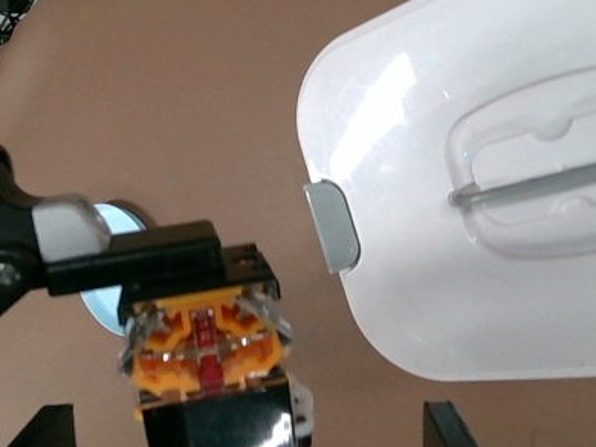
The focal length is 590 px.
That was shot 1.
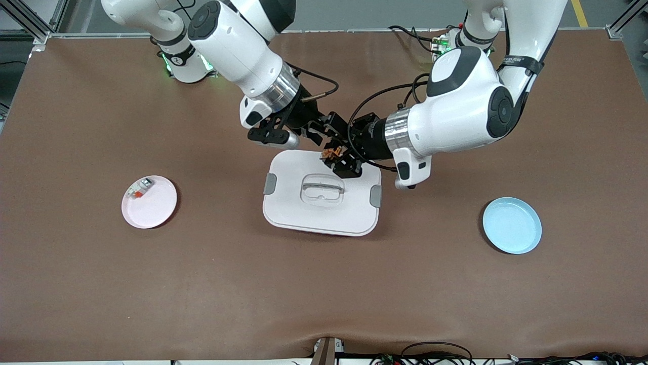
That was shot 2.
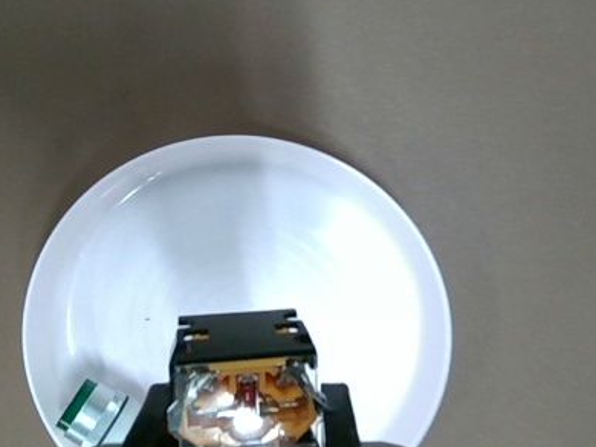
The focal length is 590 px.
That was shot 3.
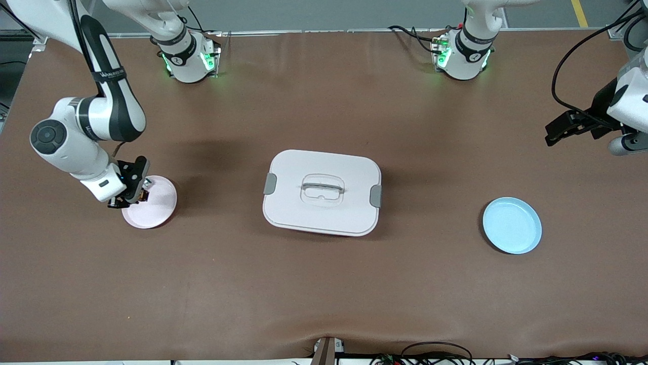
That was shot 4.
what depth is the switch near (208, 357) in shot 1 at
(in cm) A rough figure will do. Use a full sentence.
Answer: From where the picture was taken, the switch near (208, 357) in shot 1 is about 19 cm away.
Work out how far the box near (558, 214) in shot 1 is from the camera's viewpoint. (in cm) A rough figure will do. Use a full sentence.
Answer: The scene depth at the box near (558, 214) in shot 1 is 33 cm.
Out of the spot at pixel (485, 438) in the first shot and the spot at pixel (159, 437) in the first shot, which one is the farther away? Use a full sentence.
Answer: Comparing the spot at pixel (159, 437) in the first shot and the spot at pixel (485, 438) in the first shot, the more distant object is the spot at pixel (485, 438) in the first shot.
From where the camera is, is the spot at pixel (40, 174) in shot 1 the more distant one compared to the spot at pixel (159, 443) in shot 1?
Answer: Yep.
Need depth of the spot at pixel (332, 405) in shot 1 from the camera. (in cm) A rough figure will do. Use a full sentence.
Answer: The image puts the spot at pixel (332, 405) in shot 1 at a depth of 66 cm.
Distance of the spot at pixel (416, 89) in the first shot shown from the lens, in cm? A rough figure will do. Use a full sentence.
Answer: The depth of the spot at pixel (416, 89) in the first shot shown is 36 cm.
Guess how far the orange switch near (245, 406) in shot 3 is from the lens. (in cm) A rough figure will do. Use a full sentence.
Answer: As far as I can tell, the orange switch near (245, 406) in shot 3 is 14 cm from the camera.
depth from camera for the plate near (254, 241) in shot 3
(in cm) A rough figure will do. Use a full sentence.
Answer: The distance between the lens and the plate near (254, 241) in shot 3 is 26 cm.
